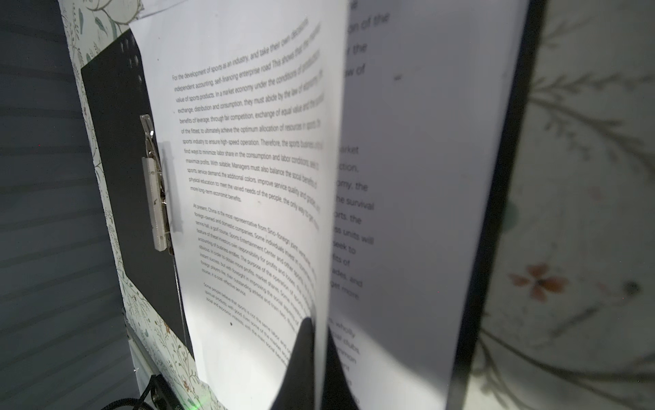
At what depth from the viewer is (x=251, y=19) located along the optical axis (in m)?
0.11

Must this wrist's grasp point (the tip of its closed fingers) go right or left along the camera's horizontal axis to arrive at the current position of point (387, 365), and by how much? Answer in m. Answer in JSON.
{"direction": "right", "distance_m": 0.032}

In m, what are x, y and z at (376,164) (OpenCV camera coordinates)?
(0.022, -0.012, 0.084)

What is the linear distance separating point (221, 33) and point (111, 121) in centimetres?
25.5

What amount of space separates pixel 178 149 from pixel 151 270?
0.19m

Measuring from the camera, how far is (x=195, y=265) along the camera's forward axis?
19.8cm

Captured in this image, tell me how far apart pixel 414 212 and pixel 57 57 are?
0.60 metres

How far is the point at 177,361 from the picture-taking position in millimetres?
310

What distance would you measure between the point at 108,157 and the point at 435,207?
416 millimetres

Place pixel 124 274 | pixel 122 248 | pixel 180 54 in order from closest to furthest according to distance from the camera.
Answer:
1. pixel 180 54
2. pixel 122 248
3. pixel 124 274

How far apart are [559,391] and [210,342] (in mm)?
235

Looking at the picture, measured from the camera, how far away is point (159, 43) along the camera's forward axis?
16.7cm

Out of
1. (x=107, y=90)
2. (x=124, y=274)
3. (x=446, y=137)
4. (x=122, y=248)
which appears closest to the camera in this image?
(x=446, y=137)

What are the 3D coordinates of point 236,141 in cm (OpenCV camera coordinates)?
(-4.6, -3.1, 13.2)

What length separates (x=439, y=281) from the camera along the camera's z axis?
7.9 centimetres

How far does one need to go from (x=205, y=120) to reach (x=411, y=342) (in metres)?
0.16

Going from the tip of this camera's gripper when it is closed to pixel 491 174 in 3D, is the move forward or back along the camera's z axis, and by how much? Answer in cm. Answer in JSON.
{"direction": "back", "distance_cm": 2.9}

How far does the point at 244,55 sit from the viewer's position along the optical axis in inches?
4.47

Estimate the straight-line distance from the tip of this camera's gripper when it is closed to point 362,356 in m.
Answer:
0.03

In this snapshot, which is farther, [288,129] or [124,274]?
[124,274]

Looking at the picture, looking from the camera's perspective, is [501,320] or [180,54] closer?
[501,320]

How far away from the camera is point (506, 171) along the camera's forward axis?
0.209 feet

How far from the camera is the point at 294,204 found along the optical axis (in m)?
0.11

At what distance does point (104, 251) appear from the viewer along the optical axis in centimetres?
47.6

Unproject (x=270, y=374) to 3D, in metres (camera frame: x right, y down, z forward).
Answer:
(-0.032, 0.115, 0.161)

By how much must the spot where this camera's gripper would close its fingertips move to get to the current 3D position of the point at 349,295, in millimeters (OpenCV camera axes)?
(16, -10, 8)
